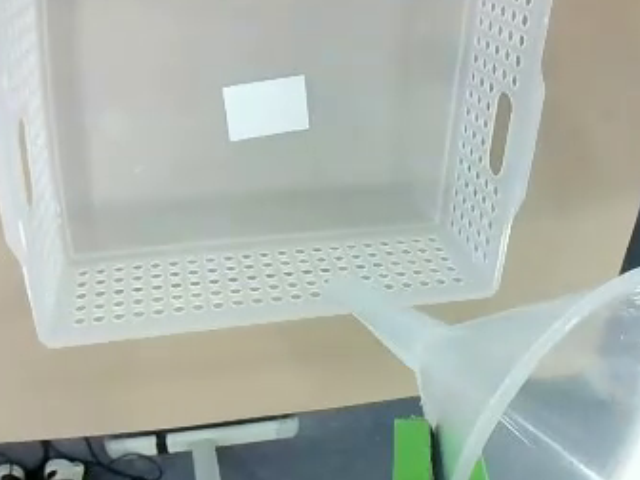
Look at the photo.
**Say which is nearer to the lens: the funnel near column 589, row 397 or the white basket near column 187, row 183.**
funnel

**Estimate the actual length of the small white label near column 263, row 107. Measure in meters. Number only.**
0.049

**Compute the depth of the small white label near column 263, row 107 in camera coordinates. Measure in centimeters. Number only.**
40.6

